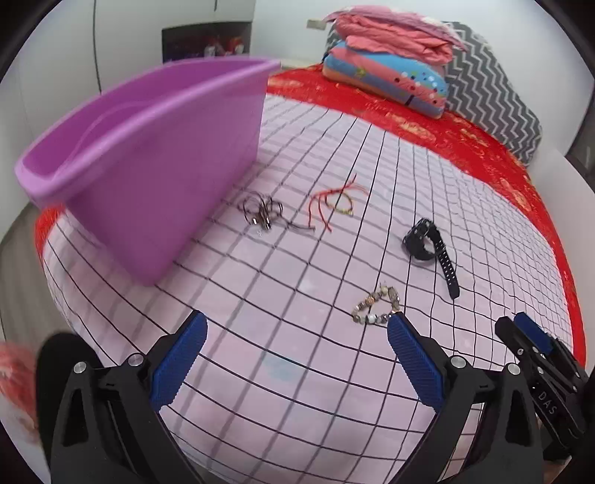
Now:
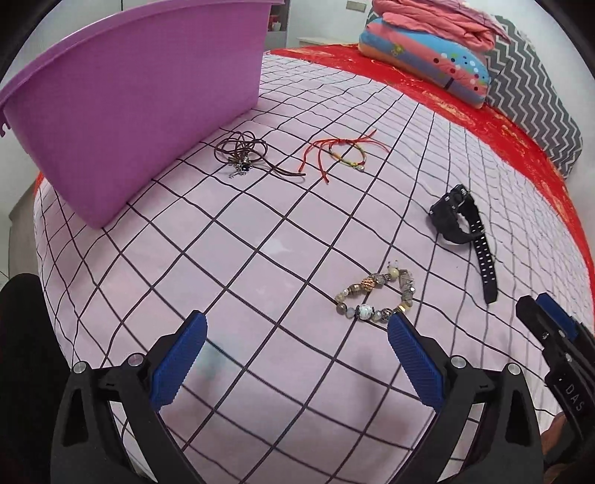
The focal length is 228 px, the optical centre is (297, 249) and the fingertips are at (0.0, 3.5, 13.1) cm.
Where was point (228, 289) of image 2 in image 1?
[284, 320]
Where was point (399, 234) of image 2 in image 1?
[384, 262]
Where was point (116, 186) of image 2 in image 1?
[164, 250]
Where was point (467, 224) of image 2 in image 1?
[432, 243]
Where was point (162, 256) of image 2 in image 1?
[227, 305]
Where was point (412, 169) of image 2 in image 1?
[387, 206]
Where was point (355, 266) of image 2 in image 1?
[360, 290]
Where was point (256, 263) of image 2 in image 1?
[298, 299]
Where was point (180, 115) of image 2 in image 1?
[205, 183]
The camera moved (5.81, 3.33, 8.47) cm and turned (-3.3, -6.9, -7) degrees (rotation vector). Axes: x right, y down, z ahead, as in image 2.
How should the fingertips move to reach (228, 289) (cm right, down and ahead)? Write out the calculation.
Match in image 1: (284, 320)
Lens distortion: small
Corrected for the turn = (284, 320) rotated by (3.3, 6.9, 7) degrees = (304, 305)
Shift in x = 304 - 228 = 76 px
Pixels from centre = 304 - 297 = 7 px
Depth = (focal length * move right - pixels from centre * move ahead) / shift = (228 * 5.81 - 7 * 8.47) / 76 = (1324.68 - 59.29) / 76 = 1265.39 / 76 = 16.6 cm
Right of the camera ~ -5.3 cm
Down from the camera ~ 3.0 cm
Offset = (right, down, depth) - fingertips = (-5.3, 3.0, 16.6) - (0.0, 3.5, 13.1) = (-5.3, -0.5, 3.5) cm
Is that point where the fingertips would close? no
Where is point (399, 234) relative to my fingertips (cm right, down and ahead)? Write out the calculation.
Match in image 1: (384, 262)
Lens distortion: too large to triangulate
Estimated depth ~ 21.0 cm
Right of the camera ~ 10.0 cm
Down from the camera ~ -1.5 cm
Offset = (right, down, depth) - fingertips = (10.0, -1.5, 21.0) - (0.0, 3.5, 13.1) = (10.0, -5.0, 7.9) cm
Is that point where the fingertips would close? no
